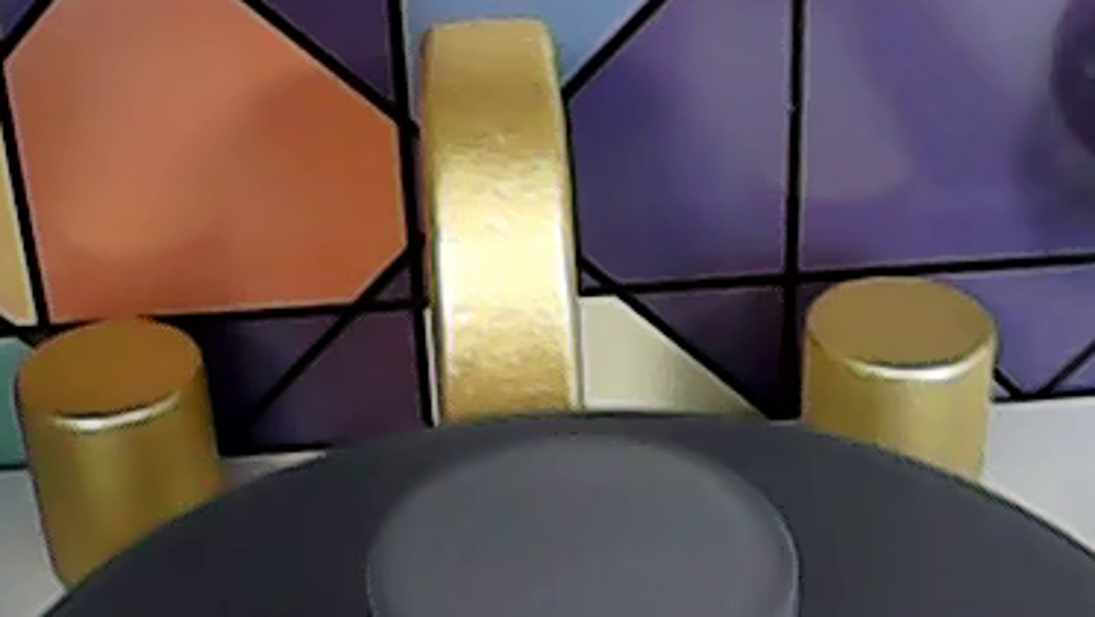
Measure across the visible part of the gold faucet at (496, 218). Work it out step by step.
True size ≈ 1.6 cm
Edge pixels: (424, 223), (571, 214)
Apparent size = √((571 - 424)² + (223 - 214)²) = 147 px
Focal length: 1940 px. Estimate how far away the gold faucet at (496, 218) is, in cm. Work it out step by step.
Depth = focal length · true size / apparent size = 1940 · 1.6 / 147 = 21.1 cm
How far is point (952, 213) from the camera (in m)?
0.297
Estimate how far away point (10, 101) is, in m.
0.272
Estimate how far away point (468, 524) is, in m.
0.112
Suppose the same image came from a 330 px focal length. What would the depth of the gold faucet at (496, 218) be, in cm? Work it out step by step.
Depth = focal length · true size / apparent size = 330 · 1.6 / 147 = 3.6 cm
